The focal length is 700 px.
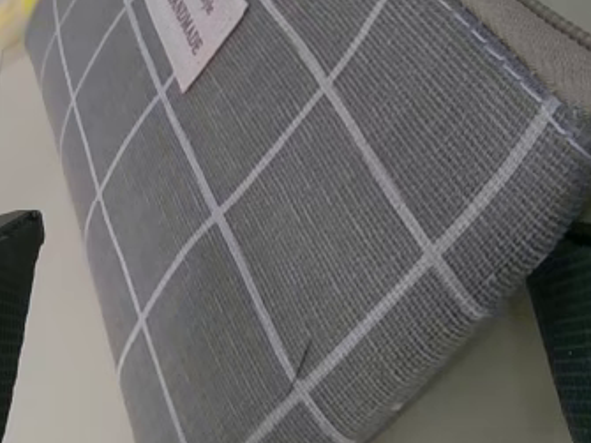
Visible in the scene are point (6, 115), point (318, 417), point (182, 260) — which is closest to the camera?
point (318, 417)

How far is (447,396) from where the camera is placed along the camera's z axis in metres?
0.106

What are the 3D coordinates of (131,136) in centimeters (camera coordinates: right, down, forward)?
(-4.1, -2.1, 17.1)

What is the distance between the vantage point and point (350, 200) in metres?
0.110

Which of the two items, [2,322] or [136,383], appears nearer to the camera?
[2,322]

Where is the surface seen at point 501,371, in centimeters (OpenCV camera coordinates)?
(2.8, 2.0, 10.0)

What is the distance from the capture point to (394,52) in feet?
0.359

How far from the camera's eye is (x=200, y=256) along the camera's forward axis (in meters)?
0.139

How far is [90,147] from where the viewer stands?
0.615 feet

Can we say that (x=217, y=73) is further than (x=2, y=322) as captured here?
Yes

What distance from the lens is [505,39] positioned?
95mm

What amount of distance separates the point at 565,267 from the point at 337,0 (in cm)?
6.1

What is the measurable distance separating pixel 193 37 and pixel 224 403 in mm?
82

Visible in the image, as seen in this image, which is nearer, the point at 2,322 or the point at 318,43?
the point at 2,322

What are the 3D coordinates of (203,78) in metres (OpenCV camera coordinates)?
(-0.020, -0.031, 0.151)

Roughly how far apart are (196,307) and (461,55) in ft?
0.230

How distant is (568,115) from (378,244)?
31 millimetres

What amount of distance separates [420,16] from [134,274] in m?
0.088

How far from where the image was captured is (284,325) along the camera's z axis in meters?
0.117

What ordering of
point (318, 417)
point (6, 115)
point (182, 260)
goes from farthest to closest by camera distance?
point (6, 115)
point (182, 260)
point (318, 417)

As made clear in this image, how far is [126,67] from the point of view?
18.0 cm

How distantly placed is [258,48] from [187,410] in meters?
0.072

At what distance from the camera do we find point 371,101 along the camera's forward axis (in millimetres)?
111
